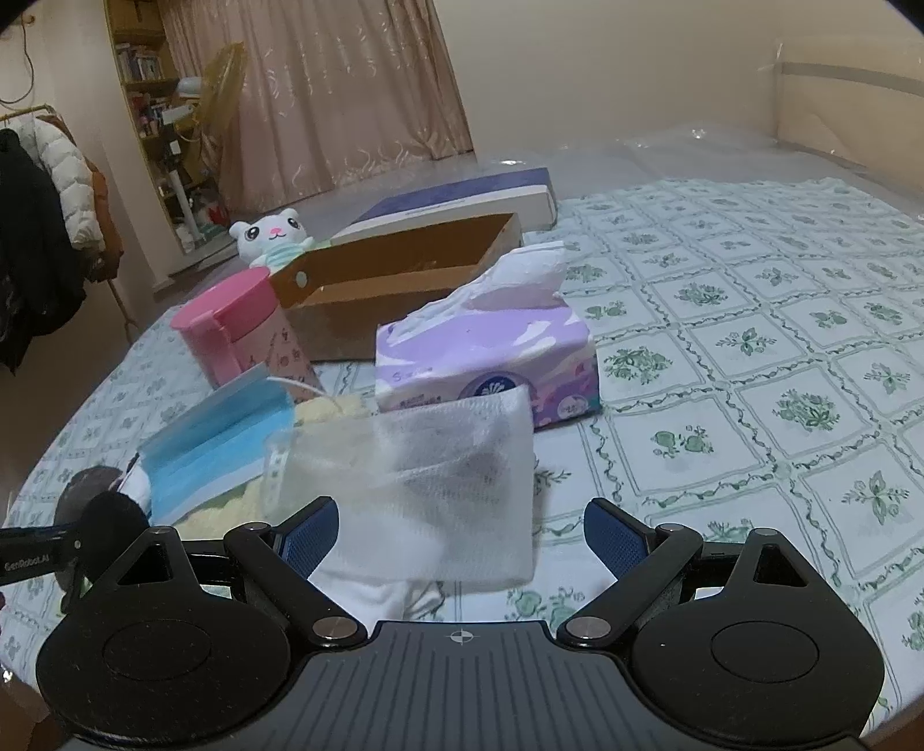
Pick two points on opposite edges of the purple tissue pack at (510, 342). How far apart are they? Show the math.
Physical size ≈ 13.4 cm
Edges: (375, 381), (585, 322)
Size in pixels = √((585 − 375)² + (381 − 322)²) = 218 px
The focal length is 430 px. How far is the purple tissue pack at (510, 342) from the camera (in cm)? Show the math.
Distance from the camera = focal length × physical size ÷ size in pixels = 430 × 13.4 ÷ 218 = 26.4 cm
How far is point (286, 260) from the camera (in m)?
0.62
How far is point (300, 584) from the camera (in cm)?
7.0
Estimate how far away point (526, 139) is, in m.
1.25
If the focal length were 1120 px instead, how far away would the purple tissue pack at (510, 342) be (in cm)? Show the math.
Distance from the camera = focal length × physical size ÷ size in pixels = 1120 × 13.4 ÷ 218 = 68.8 cm
